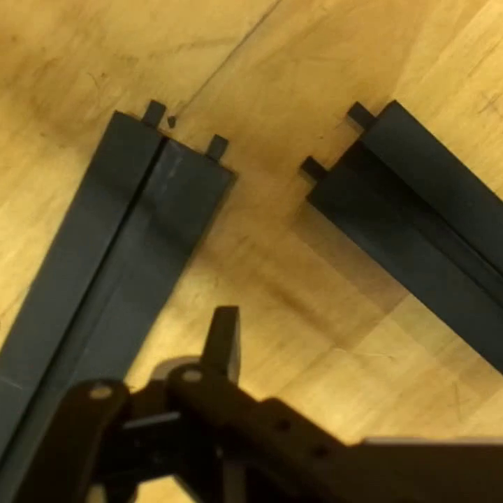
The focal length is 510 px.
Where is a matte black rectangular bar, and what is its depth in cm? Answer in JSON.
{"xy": [126, 151], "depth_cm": 25.4}
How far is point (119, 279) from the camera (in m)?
0.27
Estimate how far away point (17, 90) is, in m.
0.26
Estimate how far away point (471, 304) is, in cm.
26.3
